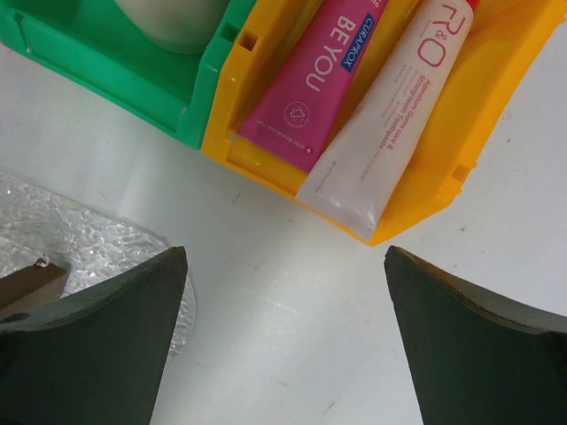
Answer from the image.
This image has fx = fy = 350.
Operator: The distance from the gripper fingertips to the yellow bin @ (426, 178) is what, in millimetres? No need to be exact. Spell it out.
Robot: eighty-three millimetres
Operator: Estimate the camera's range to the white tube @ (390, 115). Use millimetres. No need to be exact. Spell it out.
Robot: one hundred eighty-two millimetres
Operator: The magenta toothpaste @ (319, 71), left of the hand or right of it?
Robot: right
